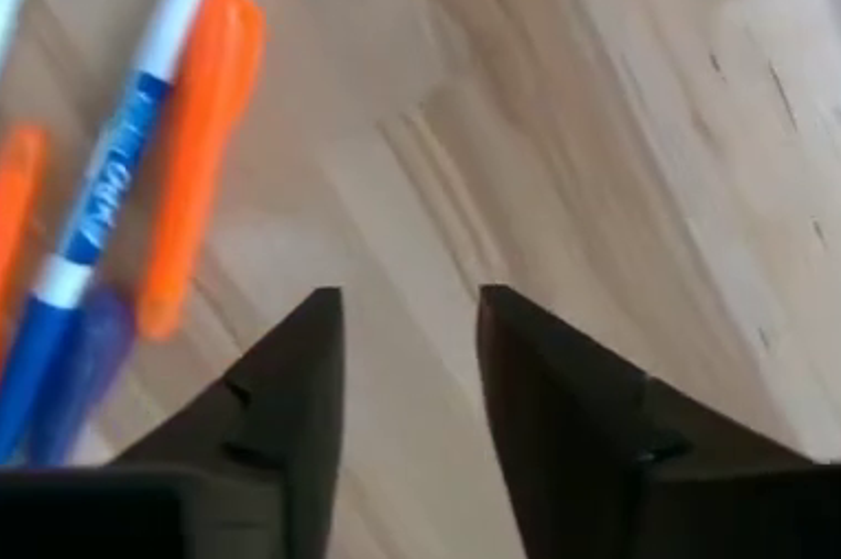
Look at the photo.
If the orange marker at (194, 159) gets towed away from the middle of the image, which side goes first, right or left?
Left
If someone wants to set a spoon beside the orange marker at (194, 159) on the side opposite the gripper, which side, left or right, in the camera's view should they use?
Left
